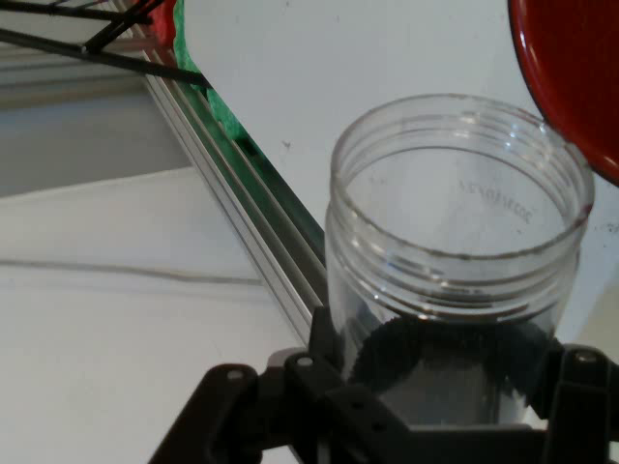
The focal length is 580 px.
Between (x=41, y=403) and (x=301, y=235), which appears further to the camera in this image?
(x=301, y=235)

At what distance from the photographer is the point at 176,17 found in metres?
0.924

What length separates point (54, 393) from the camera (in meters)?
0.604

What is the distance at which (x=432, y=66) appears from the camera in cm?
35.5

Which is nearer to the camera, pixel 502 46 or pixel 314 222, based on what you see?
pixel 502 46

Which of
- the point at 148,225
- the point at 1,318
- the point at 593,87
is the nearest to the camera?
the point at 593,87

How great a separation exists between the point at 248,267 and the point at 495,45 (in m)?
0.504

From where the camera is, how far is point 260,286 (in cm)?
74.3

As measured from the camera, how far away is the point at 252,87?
59.9 cm

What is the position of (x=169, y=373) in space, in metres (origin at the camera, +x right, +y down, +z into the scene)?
(-0.153, 0.155, 0.640)

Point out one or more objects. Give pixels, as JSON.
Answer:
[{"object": "jar", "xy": [455, 260]}]

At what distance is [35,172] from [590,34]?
2.597ft

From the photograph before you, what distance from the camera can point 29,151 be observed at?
87.0 centimetres

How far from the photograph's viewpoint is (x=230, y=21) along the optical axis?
0.614 meters

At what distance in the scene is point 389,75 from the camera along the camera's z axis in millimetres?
394

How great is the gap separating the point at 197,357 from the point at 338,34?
0.394 metres

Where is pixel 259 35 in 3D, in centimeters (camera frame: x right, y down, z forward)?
(-4.8, -18.7, 55.7)

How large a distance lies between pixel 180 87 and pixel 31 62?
0.834 ft
